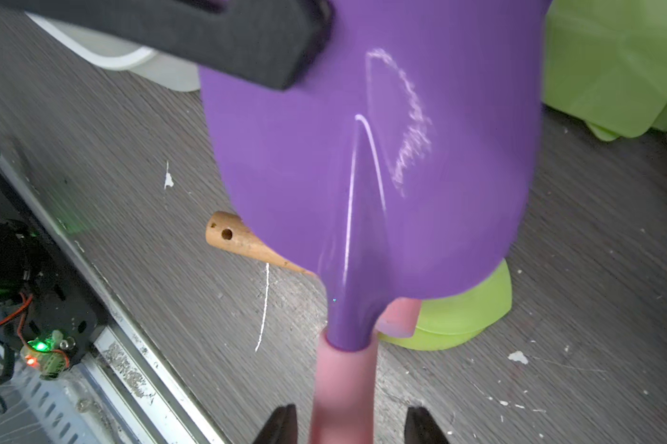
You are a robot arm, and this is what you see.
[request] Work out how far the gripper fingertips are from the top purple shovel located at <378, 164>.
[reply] Approx. 0.071 meters
